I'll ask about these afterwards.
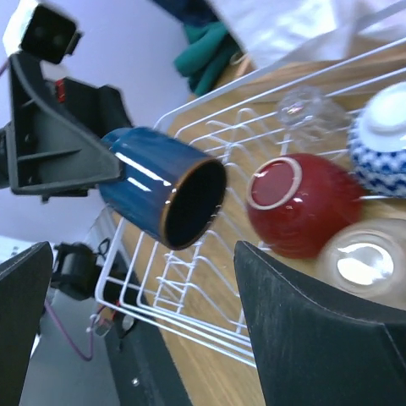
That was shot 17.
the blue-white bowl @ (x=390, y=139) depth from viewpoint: 27.4 cm.
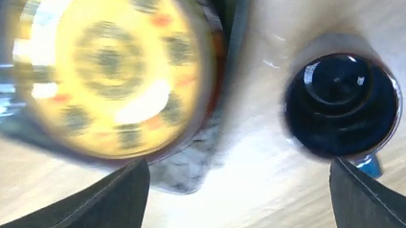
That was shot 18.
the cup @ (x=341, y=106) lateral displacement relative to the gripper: Right by 6.9 cm.
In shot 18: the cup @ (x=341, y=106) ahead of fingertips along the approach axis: 9.4 cm.
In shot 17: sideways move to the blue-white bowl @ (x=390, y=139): Right by 20.3 cm.
